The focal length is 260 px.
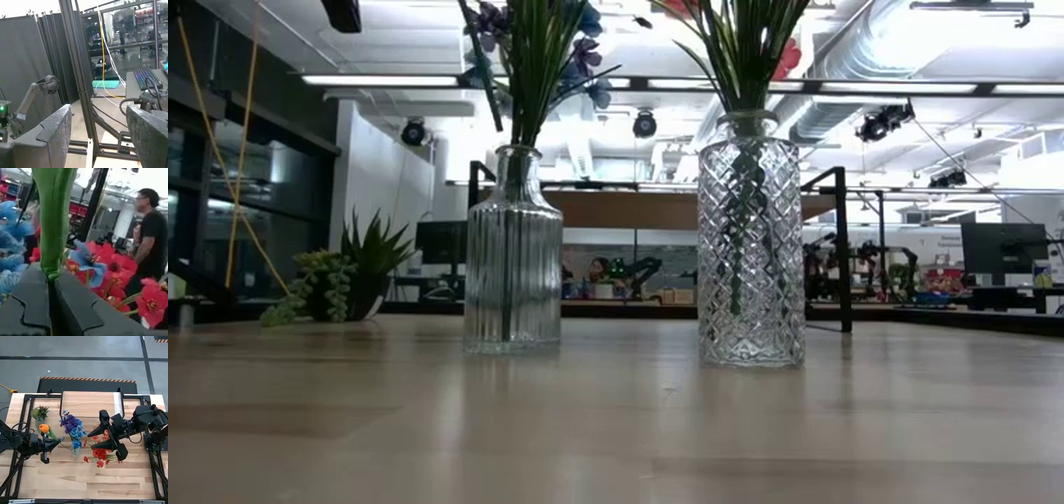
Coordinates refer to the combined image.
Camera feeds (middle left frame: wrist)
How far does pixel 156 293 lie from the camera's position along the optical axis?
0.832 ft

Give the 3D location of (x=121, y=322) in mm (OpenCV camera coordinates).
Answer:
(8, 16, 67)

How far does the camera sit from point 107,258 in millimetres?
305

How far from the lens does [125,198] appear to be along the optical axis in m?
4.87

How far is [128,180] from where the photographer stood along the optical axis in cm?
475.1

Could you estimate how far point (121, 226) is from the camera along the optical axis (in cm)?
490.5

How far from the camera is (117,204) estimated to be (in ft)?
16.05

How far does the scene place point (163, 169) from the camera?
473.7 centimetres

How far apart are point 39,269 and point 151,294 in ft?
0.57

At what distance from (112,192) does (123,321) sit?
493.8 centimetres

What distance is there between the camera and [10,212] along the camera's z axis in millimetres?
179

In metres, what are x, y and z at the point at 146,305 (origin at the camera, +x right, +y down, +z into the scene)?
(0.051, 0.045, 0.247)

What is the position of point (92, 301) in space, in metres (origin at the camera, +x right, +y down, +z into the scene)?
(0.002, 0.013, 0.075)

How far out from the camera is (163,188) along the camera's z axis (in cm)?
479.5

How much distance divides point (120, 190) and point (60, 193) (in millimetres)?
4902
